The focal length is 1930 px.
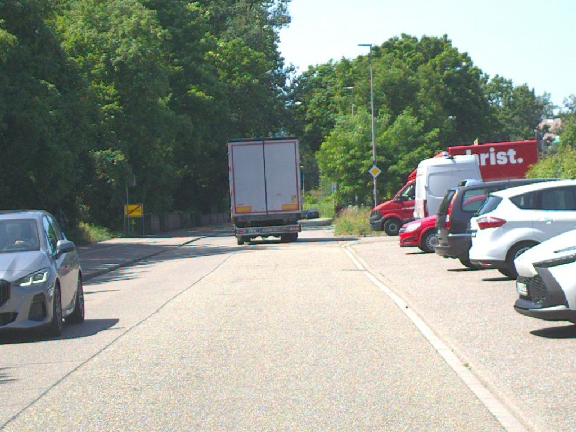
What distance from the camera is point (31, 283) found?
22452 mm

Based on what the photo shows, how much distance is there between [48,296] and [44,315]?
0.77 ft

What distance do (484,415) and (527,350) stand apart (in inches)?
209

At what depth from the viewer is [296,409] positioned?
14418mm

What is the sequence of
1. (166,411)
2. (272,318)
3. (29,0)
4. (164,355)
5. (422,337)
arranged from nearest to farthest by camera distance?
(166,411) → (164,355) → (422,337) → (272,318) → (29,0)

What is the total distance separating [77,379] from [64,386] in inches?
19.0

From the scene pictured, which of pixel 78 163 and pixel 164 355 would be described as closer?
pixel 164 355

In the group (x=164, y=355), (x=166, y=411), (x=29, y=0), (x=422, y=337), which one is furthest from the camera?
(x=29, y=0)

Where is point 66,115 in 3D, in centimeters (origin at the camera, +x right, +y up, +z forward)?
(-780, 353, 6789)

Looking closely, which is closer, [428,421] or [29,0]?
[428,421]

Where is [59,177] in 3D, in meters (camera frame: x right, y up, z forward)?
(-8.25, 1.38, 69.56)

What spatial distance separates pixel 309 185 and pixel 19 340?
4642cm

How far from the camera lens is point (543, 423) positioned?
1339cm

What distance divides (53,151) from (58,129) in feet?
4.02

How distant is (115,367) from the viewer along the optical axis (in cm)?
1795

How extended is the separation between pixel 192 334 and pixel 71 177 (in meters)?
49.2

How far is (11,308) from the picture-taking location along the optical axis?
22432mm

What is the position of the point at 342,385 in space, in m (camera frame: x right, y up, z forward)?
(0.46, -1.42, 16.24)

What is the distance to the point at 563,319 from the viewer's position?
19.9 m

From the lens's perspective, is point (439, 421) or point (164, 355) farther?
point (164, 355)

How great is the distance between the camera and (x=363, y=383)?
1644 cm

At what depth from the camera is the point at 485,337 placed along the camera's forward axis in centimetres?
2088

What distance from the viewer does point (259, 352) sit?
19.5m
